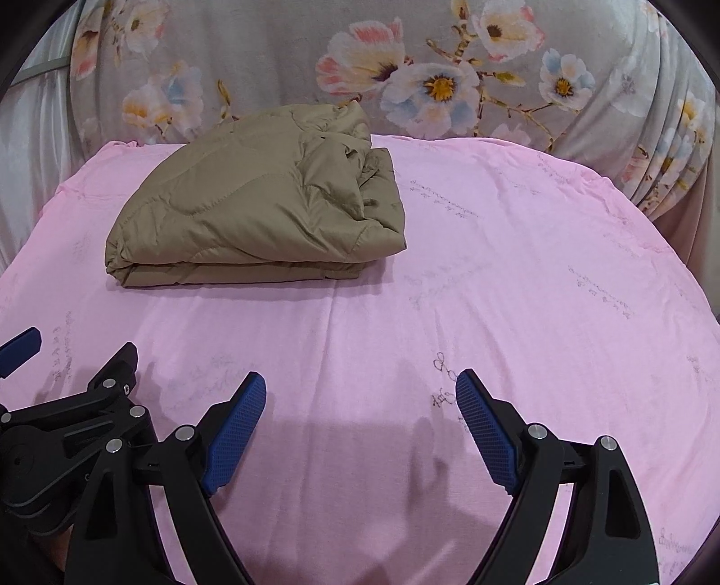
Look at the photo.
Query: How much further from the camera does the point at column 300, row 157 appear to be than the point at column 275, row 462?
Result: approx. 0.094 metres
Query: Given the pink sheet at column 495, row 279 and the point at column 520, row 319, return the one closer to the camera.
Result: the point at column 520, row 319
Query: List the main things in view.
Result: Folded puffy olive item, pink sheet, floral fabric, black gripper parts with blue pads
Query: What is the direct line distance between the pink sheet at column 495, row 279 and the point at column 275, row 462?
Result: approx. 0.212 metres
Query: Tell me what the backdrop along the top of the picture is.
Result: It is a grey fabric, like a curtain, printed with large flowers.
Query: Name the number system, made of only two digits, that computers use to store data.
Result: Binary
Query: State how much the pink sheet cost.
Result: I can't tell from the photo what the pink sheet cost.
